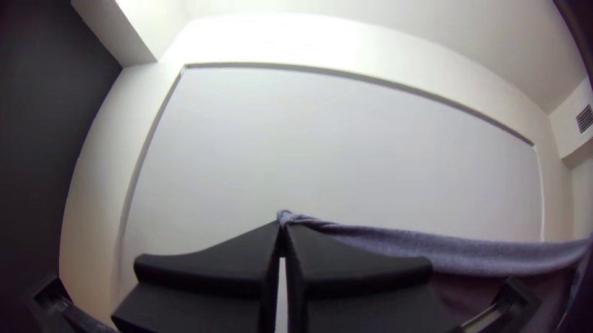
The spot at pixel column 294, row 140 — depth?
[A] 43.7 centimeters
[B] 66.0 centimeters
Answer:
B
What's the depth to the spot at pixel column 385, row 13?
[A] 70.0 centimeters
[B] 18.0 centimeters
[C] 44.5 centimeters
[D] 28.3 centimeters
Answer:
A
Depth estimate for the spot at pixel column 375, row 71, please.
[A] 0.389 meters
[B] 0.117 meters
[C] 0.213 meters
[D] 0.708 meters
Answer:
D
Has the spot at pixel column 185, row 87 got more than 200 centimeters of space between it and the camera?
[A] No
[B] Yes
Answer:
A
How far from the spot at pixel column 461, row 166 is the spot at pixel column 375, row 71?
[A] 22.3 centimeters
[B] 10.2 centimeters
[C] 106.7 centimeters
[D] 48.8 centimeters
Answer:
D
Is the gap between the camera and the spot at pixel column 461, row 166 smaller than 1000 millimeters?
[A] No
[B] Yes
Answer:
B
